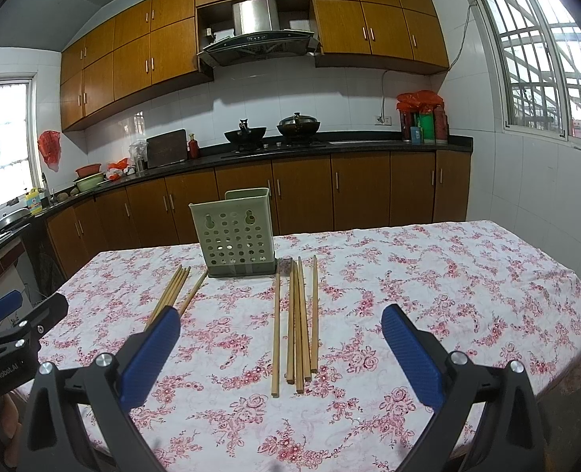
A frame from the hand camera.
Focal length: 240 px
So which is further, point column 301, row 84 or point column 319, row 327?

point column 301, row 84

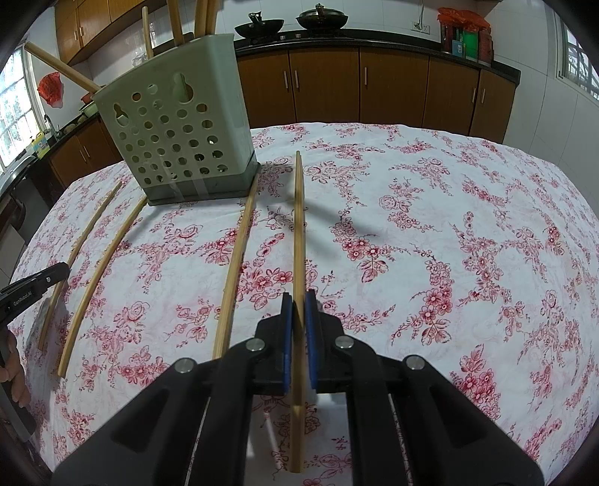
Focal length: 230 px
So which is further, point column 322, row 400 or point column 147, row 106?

point column 147, row 106

